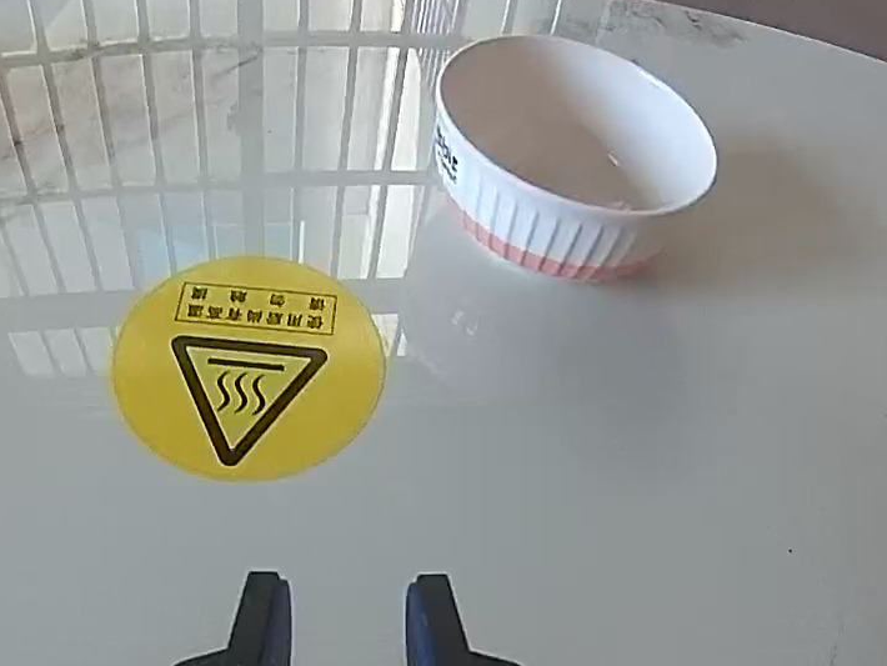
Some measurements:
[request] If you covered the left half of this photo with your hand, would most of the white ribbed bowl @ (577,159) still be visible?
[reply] yes
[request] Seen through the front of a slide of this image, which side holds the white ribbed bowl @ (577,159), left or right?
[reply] right
